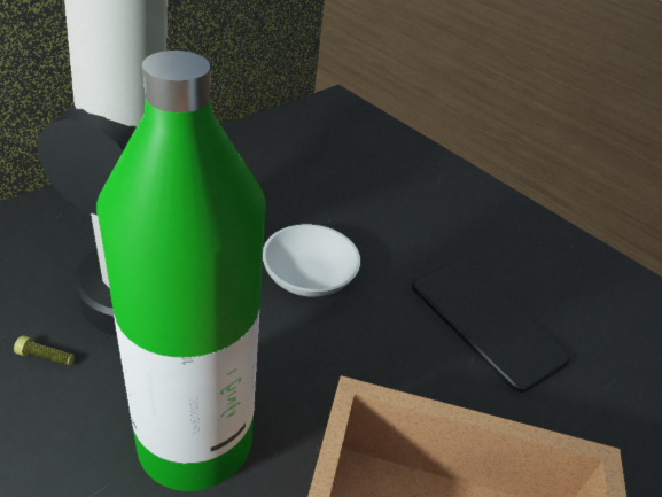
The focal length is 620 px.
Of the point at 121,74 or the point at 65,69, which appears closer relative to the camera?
the point at 121,74

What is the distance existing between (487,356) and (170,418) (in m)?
0.30

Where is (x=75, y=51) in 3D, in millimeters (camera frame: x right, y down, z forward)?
(-166, -128, 401)

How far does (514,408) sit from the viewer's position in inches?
21.36

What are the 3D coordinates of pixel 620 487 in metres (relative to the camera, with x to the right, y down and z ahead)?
(0.191, 0.157, 0.414)

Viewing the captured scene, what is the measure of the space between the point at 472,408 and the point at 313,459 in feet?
0.48

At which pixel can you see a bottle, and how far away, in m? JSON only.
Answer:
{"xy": [185, 279], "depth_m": 0.312}

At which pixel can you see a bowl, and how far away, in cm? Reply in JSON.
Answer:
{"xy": [311, 259], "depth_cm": 64.7}

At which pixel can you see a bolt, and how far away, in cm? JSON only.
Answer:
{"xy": [41, 350], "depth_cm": 51.7}

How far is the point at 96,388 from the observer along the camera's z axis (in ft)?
1.67

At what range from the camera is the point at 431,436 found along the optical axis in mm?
455

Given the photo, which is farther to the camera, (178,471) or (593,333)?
(593,333)

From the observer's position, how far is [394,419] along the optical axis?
45.2cm

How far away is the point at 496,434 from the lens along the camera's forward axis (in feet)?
1.43

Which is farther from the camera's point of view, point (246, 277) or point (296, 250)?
point (296, 250)

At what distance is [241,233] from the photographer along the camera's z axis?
315 mm

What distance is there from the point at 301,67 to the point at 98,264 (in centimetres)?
52.6

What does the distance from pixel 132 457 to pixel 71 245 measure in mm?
253

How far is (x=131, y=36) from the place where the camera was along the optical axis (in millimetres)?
388

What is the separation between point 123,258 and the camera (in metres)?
0.31
